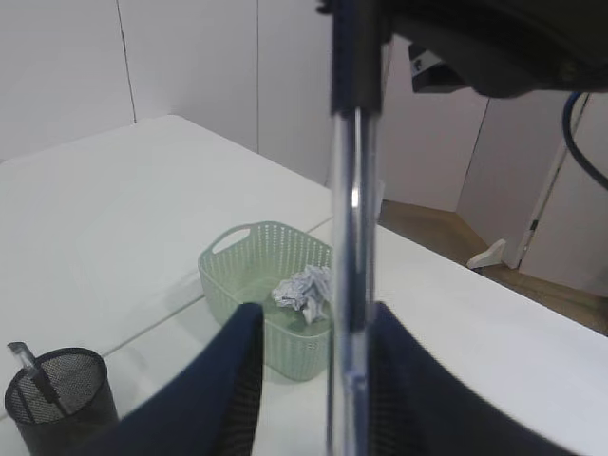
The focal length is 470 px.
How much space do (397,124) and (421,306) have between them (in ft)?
4.596

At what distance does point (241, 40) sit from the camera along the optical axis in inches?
50.68

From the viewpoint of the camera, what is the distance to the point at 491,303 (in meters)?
0.694

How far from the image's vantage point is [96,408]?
1.367 ft

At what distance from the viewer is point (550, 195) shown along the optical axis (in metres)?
1.716

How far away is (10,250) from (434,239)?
1.655m

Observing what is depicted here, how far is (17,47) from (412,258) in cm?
82.6

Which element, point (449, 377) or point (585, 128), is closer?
point (449, 377)

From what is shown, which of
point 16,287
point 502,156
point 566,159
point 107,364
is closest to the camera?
point 107,364

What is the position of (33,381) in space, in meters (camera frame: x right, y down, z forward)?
(-0.247, 0.153, 0.429)

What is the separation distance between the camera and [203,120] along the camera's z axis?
1.310 metres

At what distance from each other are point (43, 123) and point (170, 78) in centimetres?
31.7

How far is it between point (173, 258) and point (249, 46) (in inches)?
31.36

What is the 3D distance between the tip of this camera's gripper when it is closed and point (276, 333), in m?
0.409

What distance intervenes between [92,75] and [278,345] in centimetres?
79.5

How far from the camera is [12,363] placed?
556 millimetres

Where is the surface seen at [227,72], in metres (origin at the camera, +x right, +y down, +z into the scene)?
(-0.214, -0.389, 1.299)

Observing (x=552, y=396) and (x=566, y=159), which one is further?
(x=566, y=159)

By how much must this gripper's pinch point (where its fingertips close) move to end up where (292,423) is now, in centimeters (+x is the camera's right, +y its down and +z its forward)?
(-1.6, 19.7, 39.0)

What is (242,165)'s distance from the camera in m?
1.002

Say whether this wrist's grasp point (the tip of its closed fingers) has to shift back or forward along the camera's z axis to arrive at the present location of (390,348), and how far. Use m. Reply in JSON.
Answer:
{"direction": "back", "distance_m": 0.028}

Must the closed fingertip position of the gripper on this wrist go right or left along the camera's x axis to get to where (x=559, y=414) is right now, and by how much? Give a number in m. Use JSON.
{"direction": "right", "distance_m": 0.291}

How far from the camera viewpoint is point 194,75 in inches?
48.03

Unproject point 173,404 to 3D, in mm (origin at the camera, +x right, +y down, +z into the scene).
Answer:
(-21, 30, 74)

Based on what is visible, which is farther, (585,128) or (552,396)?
(585,128)

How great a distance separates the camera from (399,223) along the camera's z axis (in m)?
2.115

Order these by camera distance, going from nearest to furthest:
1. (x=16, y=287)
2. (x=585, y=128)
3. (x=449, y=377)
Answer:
(x=449, y=377) → (x=16, y=287) → (x=585, y=128)
